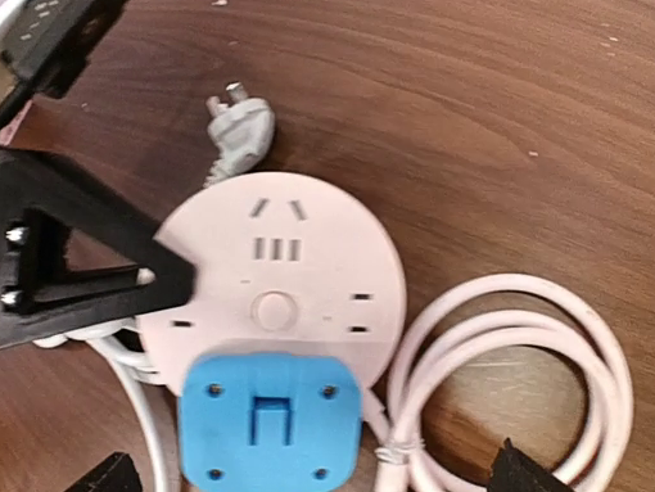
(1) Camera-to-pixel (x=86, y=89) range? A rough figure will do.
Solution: About 13 in
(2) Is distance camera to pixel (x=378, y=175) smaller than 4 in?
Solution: No
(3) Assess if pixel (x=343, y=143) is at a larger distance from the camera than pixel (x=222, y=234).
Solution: Yes
